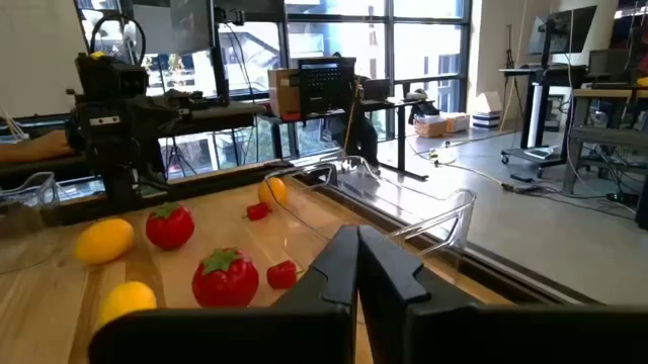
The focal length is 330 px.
Where is the tomato seen at column 226, row 276 relative to my fingertips, in my own frame? Round it. 12 cm left, then 15 cm down, then 18 cm forward.
